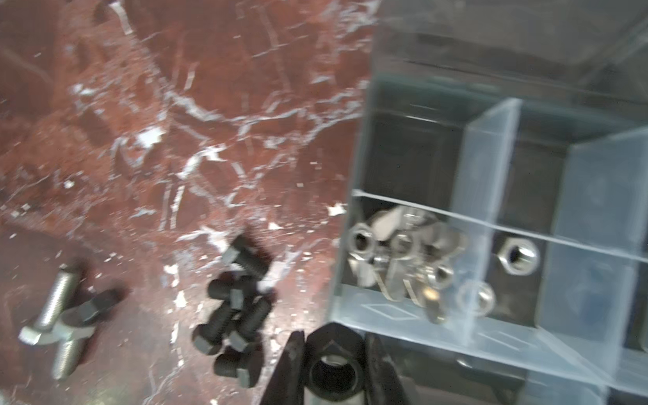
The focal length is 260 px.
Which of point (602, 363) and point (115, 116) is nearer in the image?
point (602, 363)

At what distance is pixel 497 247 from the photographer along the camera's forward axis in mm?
186

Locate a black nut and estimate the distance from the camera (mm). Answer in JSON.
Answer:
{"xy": [333, 367], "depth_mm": 90}

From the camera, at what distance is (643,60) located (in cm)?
17.4

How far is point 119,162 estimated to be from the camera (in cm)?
21.5

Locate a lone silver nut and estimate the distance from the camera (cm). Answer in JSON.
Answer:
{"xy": [517, 257], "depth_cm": 18.6}

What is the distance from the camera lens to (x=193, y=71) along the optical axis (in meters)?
0.206

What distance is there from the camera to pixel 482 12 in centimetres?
18.2

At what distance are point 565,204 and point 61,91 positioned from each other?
390 mm

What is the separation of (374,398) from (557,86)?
0.748ft

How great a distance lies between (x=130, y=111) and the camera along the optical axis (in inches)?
8.35

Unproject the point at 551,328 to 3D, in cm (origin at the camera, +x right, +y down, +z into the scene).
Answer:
(15.1, 7.8, 17.3)

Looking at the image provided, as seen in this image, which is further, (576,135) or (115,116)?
(115,116)

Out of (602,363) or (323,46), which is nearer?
(602,363)

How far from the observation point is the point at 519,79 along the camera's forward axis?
0.598 feet

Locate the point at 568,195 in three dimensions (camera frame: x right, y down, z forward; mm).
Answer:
(167, -4, 174)

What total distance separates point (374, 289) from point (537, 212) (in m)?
0.129

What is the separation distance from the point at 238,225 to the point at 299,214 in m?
0.049

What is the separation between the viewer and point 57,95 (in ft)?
0.712
